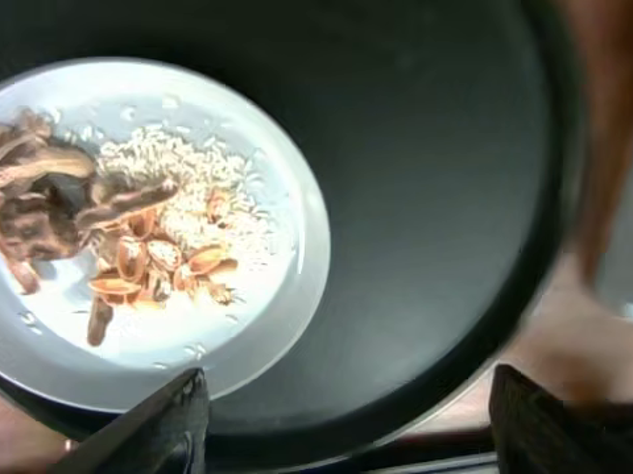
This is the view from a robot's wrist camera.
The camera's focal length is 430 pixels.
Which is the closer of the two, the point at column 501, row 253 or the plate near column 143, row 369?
The plate near column 143, row 369 is closer.

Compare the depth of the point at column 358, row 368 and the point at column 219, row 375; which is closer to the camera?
The nearer one is the point at column 219, row 375.

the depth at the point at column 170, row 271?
Roughly 24.4 centimeters.

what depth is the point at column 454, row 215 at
The point at column 454, row 215 sits about 28.3 centimeters away.

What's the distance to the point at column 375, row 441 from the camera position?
Depth: 30.9 centimeters.

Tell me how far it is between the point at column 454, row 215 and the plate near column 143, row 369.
Around 21.6 centimeters, point to point.

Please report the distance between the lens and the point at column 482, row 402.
34.4 centimeters or so.

